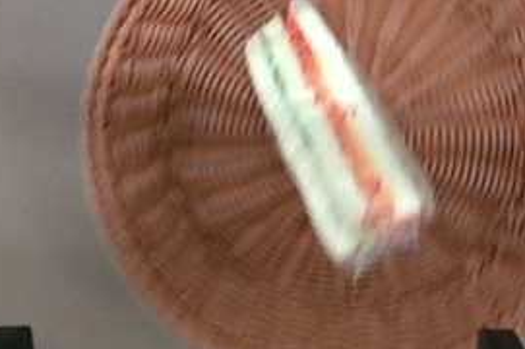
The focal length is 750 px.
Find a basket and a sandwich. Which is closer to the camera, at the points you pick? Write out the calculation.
Basket: at (179, 208), depth ≈ 46.4 cm
Sandwich: at (336, 132), depth ≈ 36.7 cm
Depths: 36.7 < 46.4
Answer: sandwich
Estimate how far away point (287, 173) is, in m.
0.459
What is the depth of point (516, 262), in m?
0.435
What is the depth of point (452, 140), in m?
0.447
